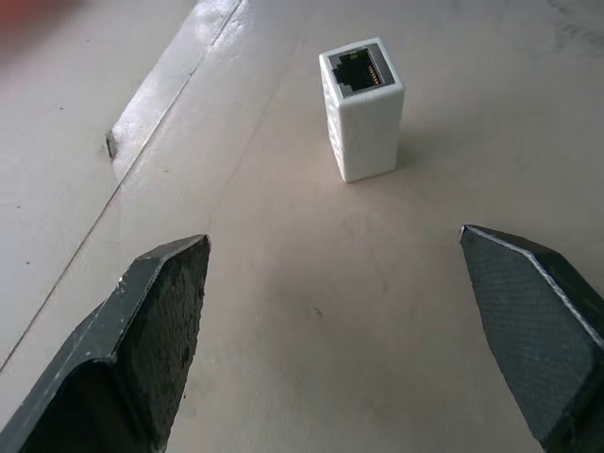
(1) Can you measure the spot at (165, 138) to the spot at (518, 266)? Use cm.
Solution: 12.5 cm.
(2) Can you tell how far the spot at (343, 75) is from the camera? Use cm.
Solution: 9.8 cm.
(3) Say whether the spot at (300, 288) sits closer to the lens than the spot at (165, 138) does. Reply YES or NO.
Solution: YES.
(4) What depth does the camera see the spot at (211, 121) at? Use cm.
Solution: 14.3 cm.
